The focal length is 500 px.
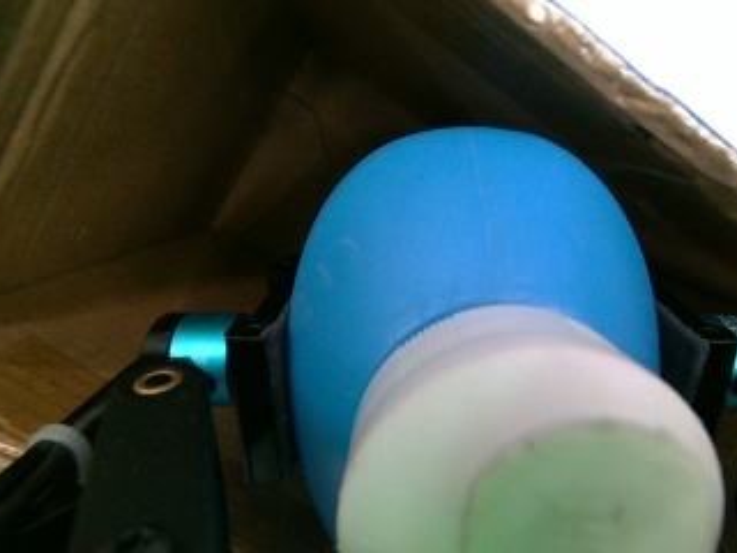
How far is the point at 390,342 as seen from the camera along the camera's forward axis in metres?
0.072

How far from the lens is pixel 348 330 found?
77mm

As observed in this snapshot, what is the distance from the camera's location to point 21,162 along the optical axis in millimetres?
91

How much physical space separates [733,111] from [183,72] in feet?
0.744

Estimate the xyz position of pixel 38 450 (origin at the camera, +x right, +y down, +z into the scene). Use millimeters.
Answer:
(-43, 23, 70)

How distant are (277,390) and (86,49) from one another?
0.215 ft

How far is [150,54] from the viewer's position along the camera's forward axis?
0.352 feet

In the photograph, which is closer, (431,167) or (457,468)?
(457,468)

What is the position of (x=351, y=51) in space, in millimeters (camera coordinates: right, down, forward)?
(-6, -80, 179)

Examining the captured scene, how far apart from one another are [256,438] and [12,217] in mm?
61

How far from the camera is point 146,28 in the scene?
10.0cm

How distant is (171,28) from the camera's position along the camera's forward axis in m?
0.109

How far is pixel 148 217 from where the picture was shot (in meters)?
0.158

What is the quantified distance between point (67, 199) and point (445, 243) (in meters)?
0.084

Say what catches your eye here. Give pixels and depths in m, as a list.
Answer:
- bottle (468, 300): 0.070 m
- white cap (530, 443): 0.048 m

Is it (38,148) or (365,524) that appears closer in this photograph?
(365,524)

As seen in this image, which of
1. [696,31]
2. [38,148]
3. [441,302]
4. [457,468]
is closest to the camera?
[457,468]

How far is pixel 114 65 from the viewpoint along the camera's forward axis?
98 millimetres
